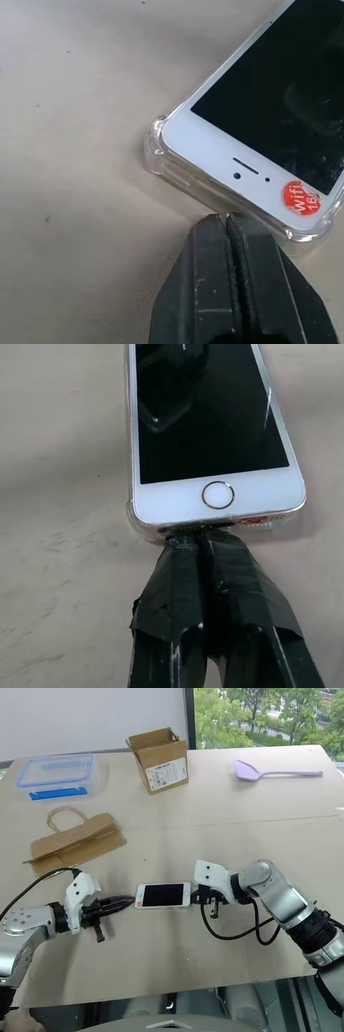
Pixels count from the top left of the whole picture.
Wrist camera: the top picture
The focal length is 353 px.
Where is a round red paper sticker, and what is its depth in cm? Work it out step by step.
Location: (300, 198)
Edges: (285, 186), (316, 213)
Apparent span = sqrt((316 - 285)**2 + (213 - 186)**2) = 41 px
True span ~ 1.2 cm
Distance = focal length * true span / apparent span = 353 * 1.2 / 41 = 10.3 cm
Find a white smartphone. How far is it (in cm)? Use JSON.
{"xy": [302, 94], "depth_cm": 12.0}
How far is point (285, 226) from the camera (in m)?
0.096
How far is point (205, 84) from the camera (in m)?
0.117
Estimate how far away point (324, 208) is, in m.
0.101
